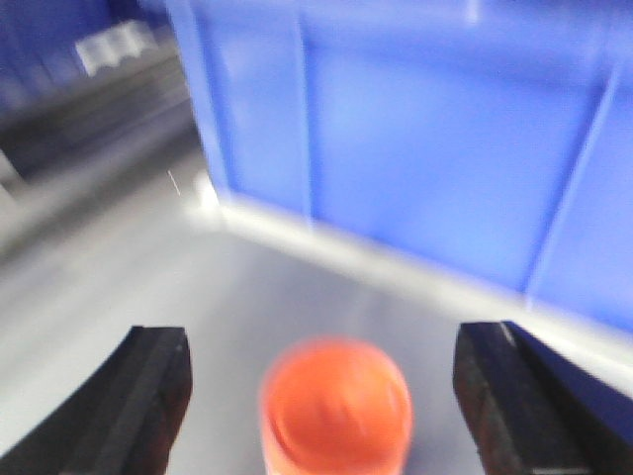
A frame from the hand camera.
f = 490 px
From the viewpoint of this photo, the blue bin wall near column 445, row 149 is 9.0 in away.
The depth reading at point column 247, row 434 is 8.9 in.
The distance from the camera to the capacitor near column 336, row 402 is 7.1 in.
